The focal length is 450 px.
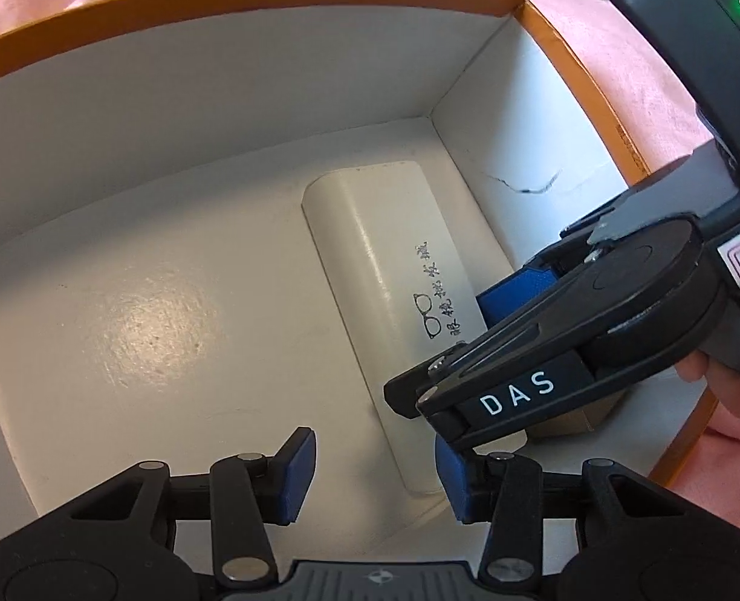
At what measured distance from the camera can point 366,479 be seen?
0.201m

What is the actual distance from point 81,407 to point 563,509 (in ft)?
0.598

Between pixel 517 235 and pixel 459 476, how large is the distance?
189 millimetres

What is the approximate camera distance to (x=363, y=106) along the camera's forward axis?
0.771ft

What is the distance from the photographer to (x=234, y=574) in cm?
5.7

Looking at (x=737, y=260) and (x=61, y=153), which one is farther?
(x=61, y=153)

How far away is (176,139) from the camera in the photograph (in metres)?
0.182

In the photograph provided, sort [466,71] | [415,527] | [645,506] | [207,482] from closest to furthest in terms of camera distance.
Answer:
[645,506], [207,482], [415,527], [466,71]

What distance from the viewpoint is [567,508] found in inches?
3.35

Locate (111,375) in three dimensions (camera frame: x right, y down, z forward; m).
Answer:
(-0.112, 0.031, 0.171)

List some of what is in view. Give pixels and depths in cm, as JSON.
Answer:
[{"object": "box", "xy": [196, 5], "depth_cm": 12.1}, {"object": "case", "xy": [378, 264], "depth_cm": 20.6}]

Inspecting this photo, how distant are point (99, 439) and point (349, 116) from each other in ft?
0.675

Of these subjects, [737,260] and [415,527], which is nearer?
[737,260]

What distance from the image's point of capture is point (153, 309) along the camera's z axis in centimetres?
18.6

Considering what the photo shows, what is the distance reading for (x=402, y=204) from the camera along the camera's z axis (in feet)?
0.723

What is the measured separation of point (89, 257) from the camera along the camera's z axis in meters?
0.179

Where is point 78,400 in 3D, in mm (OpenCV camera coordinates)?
(-125, 40, 161)

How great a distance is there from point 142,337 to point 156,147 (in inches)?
3.32
